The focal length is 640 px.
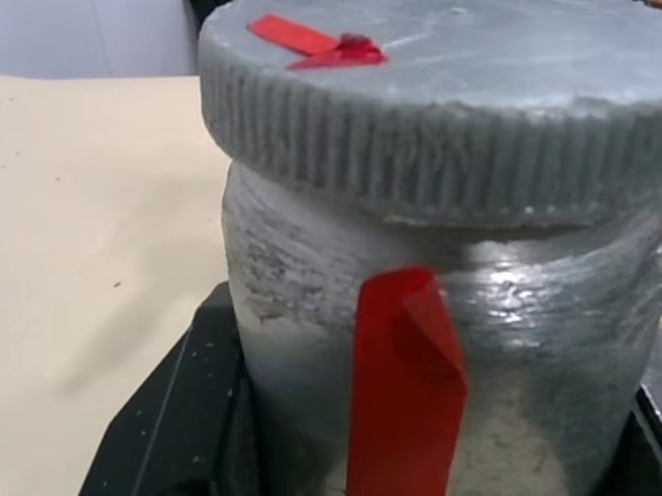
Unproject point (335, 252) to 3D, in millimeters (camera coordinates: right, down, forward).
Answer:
(0, 0, 55)

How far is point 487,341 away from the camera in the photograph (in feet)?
0.18

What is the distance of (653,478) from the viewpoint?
5.9 centimetres

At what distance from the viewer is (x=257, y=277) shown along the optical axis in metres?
0.06

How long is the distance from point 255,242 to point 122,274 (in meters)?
0.37

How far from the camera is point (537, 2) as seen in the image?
7.1cm

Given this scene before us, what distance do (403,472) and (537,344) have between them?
0.055ft

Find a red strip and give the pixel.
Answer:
(399, 466)

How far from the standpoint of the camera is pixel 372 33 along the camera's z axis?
6.3 cm

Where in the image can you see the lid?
[476, 78]

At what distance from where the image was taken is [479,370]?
0.05 metres

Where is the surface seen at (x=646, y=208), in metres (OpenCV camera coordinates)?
(0.028, -0.004, 0.056)

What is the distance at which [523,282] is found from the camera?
0.05 metres

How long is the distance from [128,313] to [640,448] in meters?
0.34

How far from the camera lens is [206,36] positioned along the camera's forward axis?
6.2 centimetres
